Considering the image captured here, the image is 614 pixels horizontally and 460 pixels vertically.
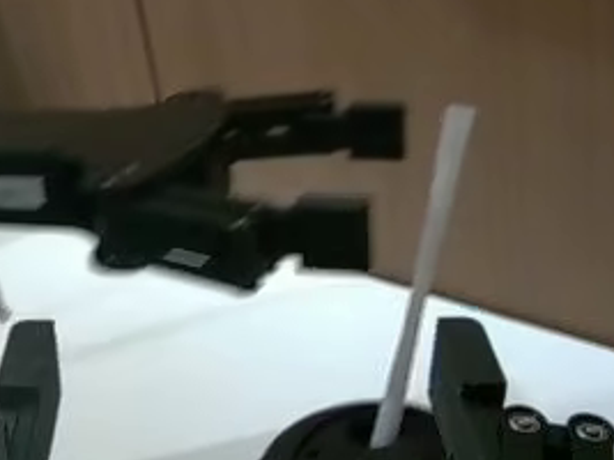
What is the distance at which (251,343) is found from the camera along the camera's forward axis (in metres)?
0.553

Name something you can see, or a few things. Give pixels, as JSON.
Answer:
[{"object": "straw", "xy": [428, 274]}]

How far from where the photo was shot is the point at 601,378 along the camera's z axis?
1.602ft

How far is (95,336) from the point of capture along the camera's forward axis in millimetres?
581

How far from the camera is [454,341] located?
16.9 cm

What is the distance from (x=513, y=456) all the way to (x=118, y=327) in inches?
18.20

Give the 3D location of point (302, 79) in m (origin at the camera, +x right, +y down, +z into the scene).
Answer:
(-0.004, -0.114, 0.682)

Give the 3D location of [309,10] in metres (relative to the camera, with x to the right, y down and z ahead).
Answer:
(0.001, -0.158, 0.646)

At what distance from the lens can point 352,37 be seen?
62.5 centimetres

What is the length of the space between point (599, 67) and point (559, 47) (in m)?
0.025

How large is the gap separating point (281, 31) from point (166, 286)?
0.211 metres

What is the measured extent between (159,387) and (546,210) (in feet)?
0.827

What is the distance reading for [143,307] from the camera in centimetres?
60.8

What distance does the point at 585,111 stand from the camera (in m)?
0.516

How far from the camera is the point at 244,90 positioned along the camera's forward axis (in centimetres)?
73.8
